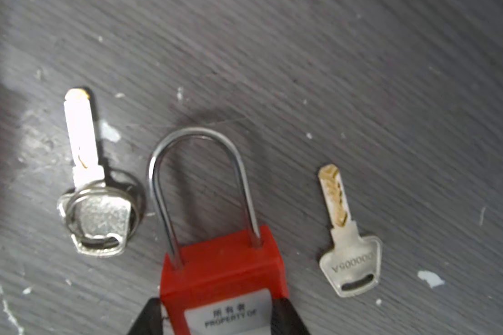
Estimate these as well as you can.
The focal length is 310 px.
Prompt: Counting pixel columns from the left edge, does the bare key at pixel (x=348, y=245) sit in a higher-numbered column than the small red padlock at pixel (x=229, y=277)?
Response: yes

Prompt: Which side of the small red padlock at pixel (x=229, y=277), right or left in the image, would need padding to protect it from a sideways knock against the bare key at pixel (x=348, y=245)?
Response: right

